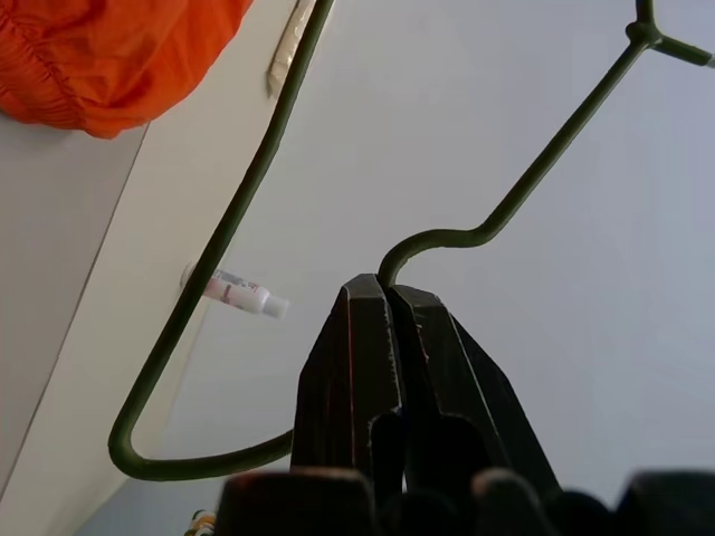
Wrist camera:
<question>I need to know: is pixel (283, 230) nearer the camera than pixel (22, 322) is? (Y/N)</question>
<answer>N</answer>
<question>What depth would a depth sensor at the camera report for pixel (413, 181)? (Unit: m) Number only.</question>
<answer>0.689</answer>
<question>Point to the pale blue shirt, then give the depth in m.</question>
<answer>Not in view</answer>
